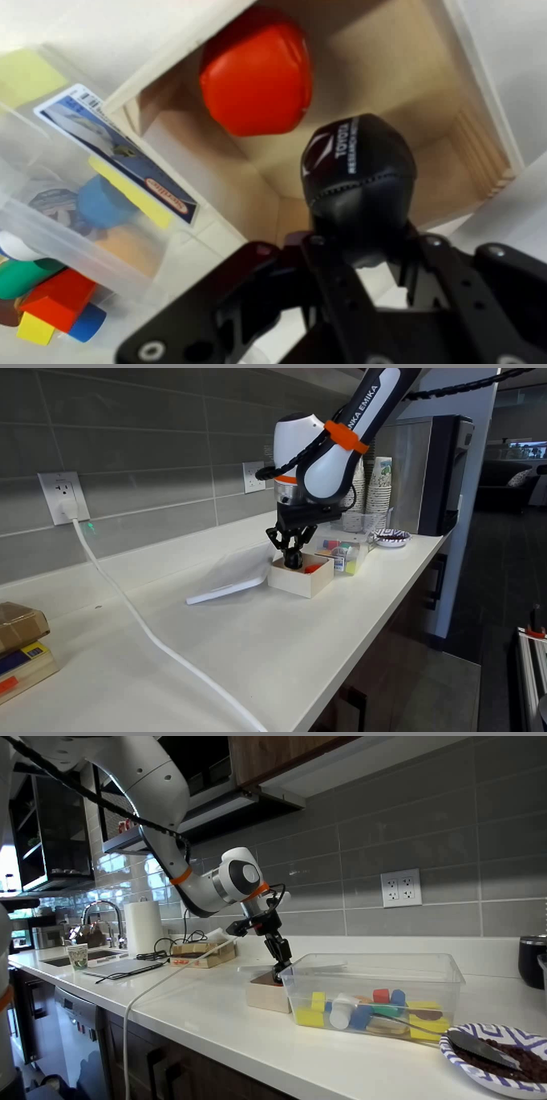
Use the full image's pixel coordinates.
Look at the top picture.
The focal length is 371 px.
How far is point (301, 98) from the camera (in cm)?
16.6
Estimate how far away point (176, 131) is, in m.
0.18
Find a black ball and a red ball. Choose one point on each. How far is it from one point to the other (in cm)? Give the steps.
Black ball: pixel (363, 166), depth: about 13.4 cm
Red ball: pixel (258, 83), depth: about 15.8 cm
Offset in the image plane: about 5.4 cm
Depth offset = 15.8 - 13.4 = 2.4 cm
Total distance = sqrt(offset in the image plane^2 + depth offset^2) = sqrt(5.4^2 + 2.4^2) = 5.9 cm
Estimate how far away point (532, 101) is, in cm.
20.7
